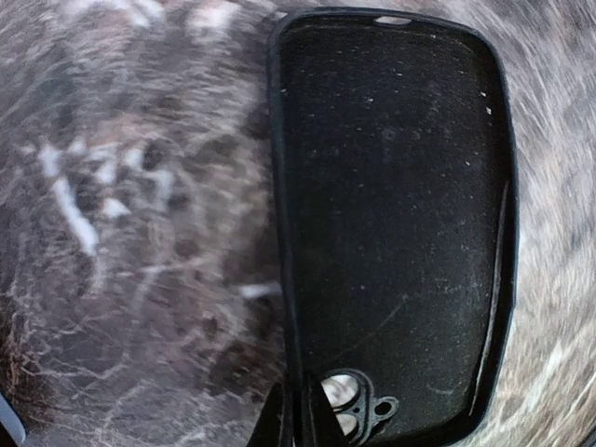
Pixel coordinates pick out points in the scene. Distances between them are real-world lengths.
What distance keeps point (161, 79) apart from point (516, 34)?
5.16 inches

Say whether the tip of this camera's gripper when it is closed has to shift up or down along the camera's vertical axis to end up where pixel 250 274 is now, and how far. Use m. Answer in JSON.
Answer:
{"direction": "up", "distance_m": 0.040}

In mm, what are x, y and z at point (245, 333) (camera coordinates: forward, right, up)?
(92, -14, -33)

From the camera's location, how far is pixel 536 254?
0.100m

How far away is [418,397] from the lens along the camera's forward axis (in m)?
0.099

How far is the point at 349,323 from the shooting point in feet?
0.302

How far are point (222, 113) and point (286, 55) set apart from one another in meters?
0.025

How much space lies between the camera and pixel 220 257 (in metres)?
0.089

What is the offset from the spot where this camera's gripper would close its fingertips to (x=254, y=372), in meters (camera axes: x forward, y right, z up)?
(0.002, -0.014, 0.007)

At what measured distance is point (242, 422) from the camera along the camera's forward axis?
0.097 m

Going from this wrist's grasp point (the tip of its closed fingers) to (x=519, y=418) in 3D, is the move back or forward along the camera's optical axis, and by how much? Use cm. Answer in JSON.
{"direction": "forward", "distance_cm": 2.0}

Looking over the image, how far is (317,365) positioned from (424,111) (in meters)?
0.085

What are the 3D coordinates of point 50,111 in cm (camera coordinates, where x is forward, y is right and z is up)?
(7.8, -7.6, 3.6)

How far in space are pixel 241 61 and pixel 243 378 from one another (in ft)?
0.317

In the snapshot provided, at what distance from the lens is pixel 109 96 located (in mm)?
80

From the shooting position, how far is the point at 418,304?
9.4 centimetres

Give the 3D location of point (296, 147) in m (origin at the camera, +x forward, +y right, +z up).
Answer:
(0.085, 0.002, 0.021)

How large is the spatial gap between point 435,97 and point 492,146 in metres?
0.027

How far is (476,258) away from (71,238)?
132mm

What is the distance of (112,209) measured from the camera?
84 millimetres

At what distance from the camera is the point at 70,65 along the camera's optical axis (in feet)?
0.251

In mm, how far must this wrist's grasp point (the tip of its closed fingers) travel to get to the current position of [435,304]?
53
